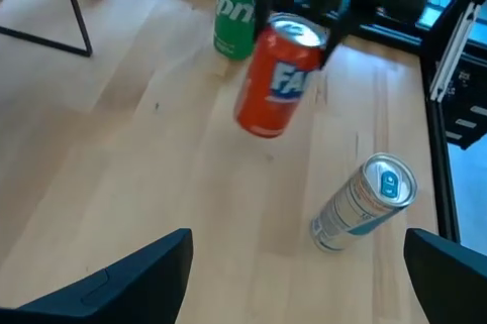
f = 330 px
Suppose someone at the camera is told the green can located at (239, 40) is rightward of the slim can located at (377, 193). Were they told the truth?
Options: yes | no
no

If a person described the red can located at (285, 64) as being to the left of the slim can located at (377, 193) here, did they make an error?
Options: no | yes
no

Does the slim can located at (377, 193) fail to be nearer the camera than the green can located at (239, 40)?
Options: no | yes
no

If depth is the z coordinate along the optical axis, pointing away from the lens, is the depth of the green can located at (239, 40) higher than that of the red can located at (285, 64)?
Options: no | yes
yes

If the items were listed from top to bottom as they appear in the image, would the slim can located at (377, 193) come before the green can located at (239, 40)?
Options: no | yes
no

